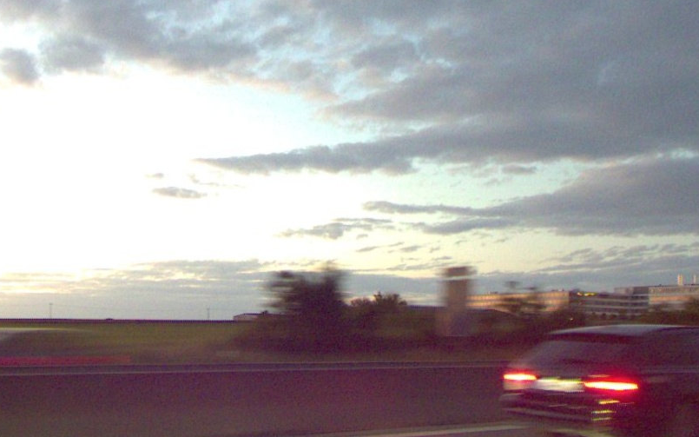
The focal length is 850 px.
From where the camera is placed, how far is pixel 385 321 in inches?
1766

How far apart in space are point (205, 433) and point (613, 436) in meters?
4.45

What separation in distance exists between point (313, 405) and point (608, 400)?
3658 mm

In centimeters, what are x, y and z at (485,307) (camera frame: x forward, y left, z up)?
(5042, -756, -496)

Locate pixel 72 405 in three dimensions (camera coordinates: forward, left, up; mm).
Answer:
(9020, 3058, -1976)

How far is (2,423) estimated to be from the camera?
843 cm

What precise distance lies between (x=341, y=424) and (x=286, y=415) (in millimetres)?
835

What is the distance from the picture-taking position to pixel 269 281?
41085mm

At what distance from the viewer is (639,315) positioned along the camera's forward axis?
199 ft

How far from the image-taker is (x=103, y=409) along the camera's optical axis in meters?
9.26

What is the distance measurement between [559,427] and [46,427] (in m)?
5.33

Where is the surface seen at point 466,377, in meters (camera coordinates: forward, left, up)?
(8.82, -1.16, -1.54)

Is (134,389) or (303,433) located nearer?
(134,389)

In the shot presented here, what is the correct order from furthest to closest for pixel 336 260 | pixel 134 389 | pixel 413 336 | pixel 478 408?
pixel 413 336
pixel 336 260
pixel 134 389
pixel 478 408

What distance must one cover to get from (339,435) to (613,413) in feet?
10.9

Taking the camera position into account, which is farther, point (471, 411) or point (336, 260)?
point (336, 260)

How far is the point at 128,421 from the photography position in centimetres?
939

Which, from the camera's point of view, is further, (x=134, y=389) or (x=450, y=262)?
(x=450, y=262)

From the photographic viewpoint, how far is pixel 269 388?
10807 mm

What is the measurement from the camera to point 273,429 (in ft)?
34.6

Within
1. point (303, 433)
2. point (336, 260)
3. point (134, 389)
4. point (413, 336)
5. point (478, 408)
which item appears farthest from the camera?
point (413, 336)

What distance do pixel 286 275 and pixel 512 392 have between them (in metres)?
33.0

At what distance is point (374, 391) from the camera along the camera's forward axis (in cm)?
1197
